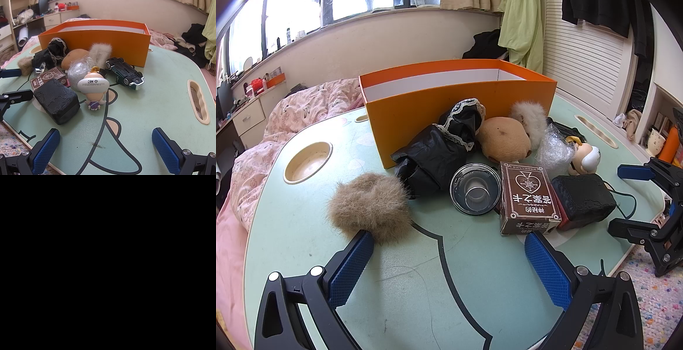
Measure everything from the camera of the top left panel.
Which object, the figurine seen at [94, 90] or the spot at pixel [128, 88], has more distance to the camera?
spot at pixel [128, 88]
the spot at pixel [107, 132] vs the spot at pixel [134, 56], which is further away
spot at pixel [134, 56]
quick check: the spot at pixel [53, 26] or the spot at pixel [131, 110] closer to cam?
spot at pixel [131, 110]
the spot at pixel [26, 32] or the spot at pixel [196, 116] nearer to camera
spot at pixel [196, 116]
